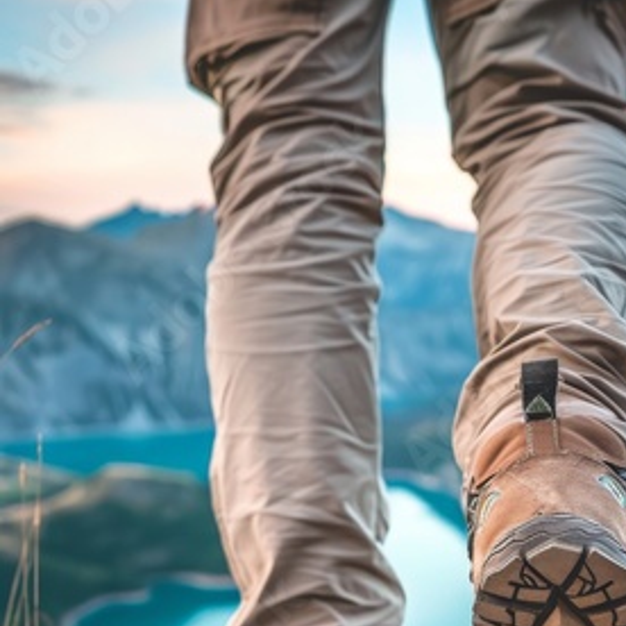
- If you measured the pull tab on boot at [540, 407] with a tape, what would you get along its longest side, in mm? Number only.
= 58
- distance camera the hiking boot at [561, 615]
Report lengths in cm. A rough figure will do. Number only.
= 105
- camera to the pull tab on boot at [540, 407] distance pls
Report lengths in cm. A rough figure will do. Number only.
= 111
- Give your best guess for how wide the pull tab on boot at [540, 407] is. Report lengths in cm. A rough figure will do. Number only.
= 2
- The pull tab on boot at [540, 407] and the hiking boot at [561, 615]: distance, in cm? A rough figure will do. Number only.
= 14
